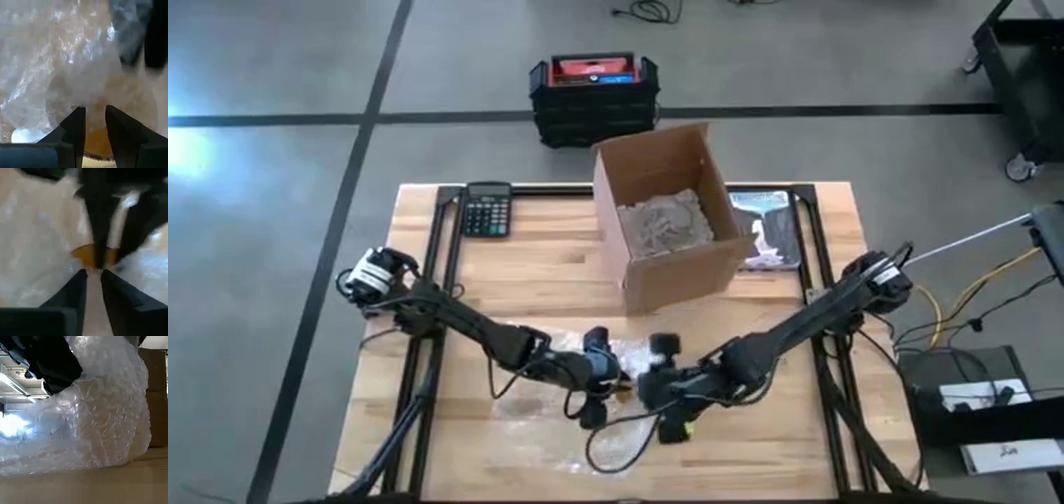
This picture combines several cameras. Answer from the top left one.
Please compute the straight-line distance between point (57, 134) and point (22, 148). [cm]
3.1cm
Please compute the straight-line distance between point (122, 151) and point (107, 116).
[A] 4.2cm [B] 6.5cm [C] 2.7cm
C
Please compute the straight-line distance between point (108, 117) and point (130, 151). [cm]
3.2cm
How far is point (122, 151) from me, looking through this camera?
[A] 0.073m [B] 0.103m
A
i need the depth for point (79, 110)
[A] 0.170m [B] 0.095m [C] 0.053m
B
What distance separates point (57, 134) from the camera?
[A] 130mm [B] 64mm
B
